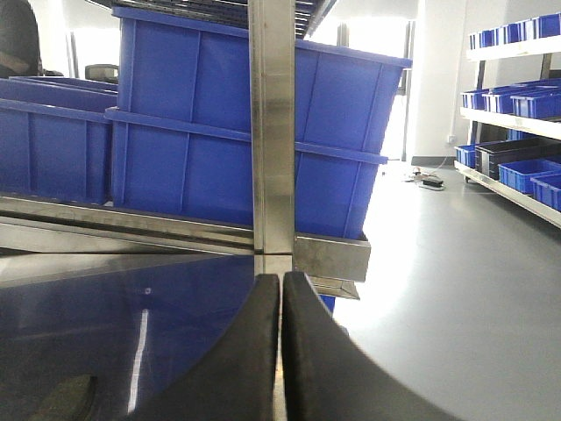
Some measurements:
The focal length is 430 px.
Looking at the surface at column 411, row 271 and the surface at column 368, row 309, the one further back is the surface at column 411, row 271.
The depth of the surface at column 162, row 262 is 63 cm.
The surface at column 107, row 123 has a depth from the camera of 74 cm.
